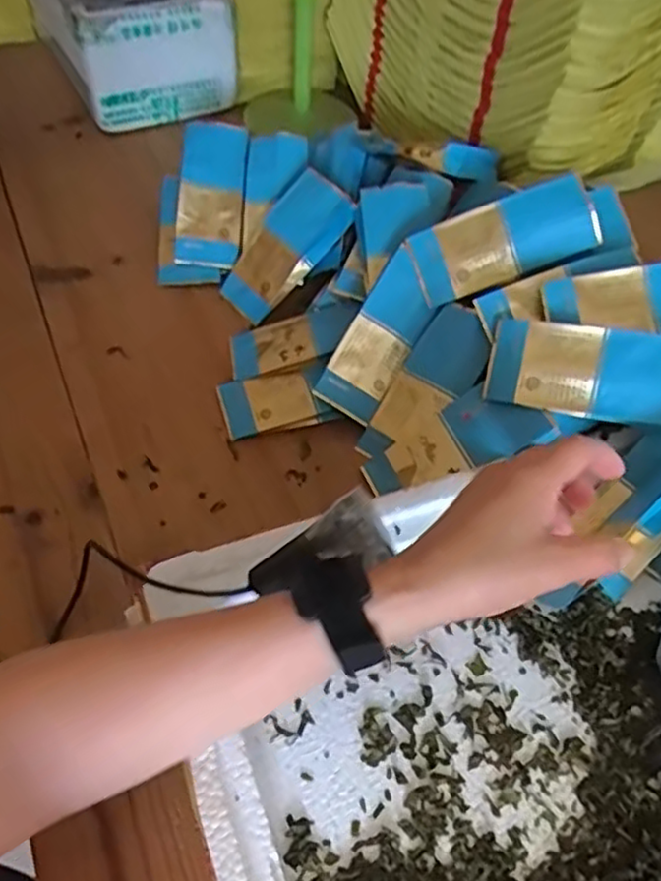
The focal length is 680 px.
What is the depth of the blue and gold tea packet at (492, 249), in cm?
49.5
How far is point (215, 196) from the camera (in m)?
0.60
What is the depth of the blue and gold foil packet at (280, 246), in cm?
58.2
